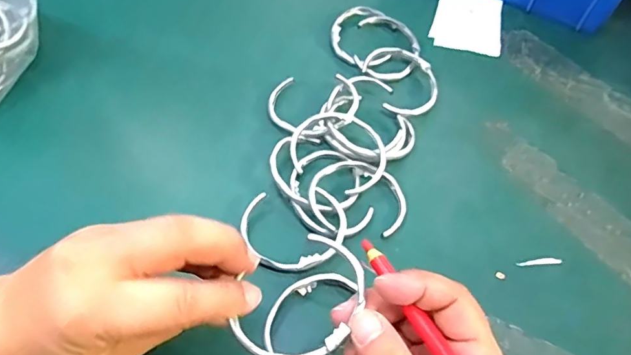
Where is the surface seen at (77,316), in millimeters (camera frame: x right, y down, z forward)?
(-91, 53, 186)

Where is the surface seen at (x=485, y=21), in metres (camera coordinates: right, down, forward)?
(0.154, -0.142, 0.444)

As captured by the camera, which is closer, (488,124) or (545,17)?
(488,124)

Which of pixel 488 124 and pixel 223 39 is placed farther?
pixel 223 39

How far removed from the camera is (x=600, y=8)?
0.419 m

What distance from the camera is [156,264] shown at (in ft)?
0.657

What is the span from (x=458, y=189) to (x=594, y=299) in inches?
4.40

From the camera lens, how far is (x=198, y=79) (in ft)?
1.298

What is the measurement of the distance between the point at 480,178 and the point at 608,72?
0.171m

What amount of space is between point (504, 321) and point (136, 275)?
0.223m

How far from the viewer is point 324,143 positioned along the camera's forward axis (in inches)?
14.20

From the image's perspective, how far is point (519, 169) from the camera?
1.190ft

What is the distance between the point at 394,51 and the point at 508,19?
127 mm

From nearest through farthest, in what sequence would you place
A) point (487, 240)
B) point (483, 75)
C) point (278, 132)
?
point (487, 240) → point (278, 132) → point (483, 75)

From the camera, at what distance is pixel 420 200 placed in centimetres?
34.6

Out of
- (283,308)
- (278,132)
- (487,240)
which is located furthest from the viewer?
(278,132)

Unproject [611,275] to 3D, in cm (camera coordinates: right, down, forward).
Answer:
(19.7, 6.5, 32.0)

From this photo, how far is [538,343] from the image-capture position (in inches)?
11.61

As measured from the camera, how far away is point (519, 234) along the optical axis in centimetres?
33.4

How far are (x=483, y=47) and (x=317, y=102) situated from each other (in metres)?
0.159

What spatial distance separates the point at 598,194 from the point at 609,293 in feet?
0.250

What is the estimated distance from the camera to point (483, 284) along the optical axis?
31.4 cm

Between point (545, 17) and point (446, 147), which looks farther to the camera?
point (545, 17)
